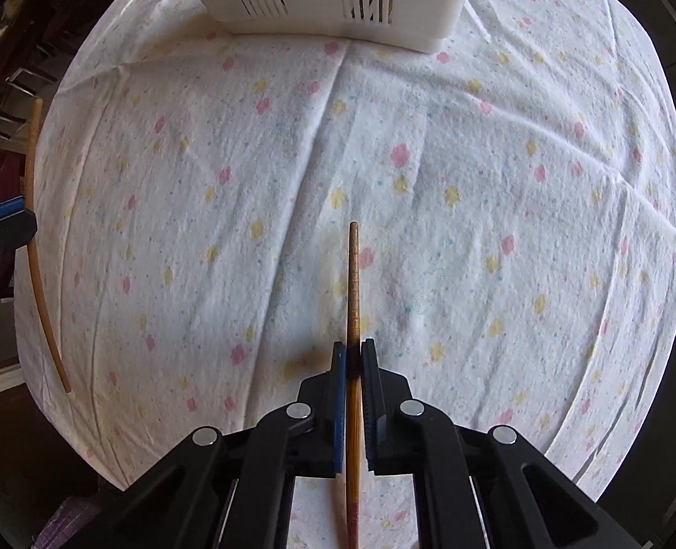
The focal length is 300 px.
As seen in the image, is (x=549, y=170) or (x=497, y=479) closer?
(x=497, y=479)

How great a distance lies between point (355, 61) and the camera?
126mm

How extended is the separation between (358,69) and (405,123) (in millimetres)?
39

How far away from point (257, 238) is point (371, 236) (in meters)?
0.053

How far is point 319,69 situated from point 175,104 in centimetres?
8.8

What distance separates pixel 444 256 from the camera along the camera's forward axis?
128 millimetres

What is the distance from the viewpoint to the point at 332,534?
0.466 ft

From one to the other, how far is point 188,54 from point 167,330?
17.4 centimetres

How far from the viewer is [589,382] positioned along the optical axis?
12.0 centimetres

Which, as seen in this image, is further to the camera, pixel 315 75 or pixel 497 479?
pixel 315 75

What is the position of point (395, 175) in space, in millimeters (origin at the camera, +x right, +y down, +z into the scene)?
(26, -45, 129)

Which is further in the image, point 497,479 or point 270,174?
point 270,174

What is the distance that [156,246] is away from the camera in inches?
5.66

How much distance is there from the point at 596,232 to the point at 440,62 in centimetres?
12.4

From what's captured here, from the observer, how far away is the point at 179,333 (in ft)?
0.474

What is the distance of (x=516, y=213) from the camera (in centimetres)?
12.3

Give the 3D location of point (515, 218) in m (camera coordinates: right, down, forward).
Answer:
(0.084, -0.027, 0.123)

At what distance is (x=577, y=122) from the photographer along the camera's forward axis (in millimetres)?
113

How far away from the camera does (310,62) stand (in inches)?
5.07

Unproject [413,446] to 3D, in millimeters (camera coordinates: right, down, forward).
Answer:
(20, 46, 69)

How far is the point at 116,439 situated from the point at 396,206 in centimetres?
25.7
